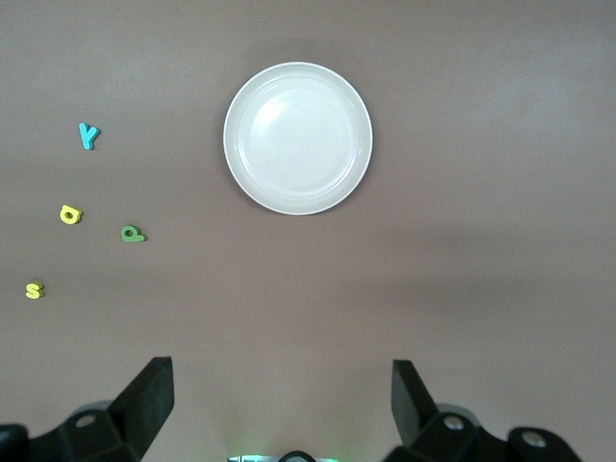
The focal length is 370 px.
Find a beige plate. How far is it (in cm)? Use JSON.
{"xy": [297, 138], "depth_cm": 51.2}
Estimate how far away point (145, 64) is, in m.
0.493
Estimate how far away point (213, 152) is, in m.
0.521
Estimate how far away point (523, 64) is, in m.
0.495
